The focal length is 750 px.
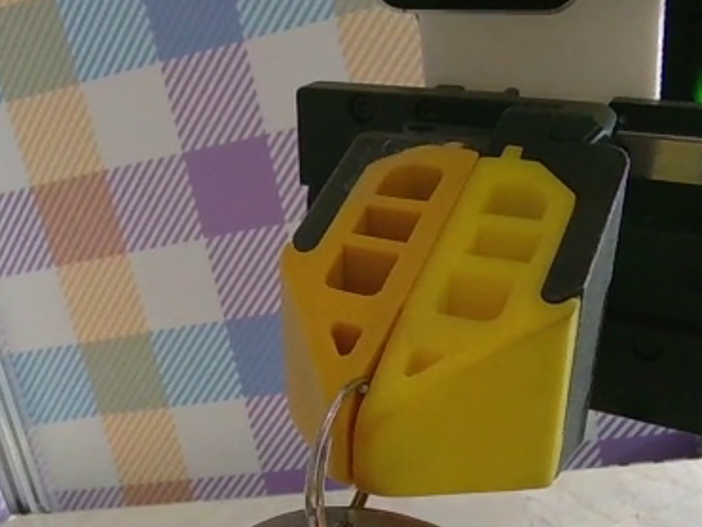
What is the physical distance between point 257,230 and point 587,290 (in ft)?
2.127

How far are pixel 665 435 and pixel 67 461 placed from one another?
25.54 inches

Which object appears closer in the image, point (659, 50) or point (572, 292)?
point (572, 292)

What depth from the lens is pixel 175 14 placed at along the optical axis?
713 millimetres

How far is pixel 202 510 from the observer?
2.334ft

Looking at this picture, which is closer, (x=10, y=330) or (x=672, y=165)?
(x=672, y=165)

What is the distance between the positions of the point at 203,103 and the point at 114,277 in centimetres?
21.0

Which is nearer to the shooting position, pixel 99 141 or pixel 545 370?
pixel 545 370

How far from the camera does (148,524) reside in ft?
2.312

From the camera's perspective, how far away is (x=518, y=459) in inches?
4.48

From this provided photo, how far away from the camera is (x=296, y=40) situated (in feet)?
2.299

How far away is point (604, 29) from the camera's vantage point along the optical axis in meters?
0.152

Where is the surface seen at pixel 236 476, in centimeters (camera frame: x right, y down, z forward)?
(-12.8, 23.8, 81.2)

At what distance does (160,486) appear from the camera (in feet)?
2.727

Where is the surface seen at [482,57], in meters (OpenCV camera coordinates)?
(0.028, -0.044, 0.166)

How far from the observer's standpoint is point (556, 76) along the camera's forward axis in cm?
16.4

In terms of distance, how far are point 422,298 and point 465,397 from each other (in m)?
0.017
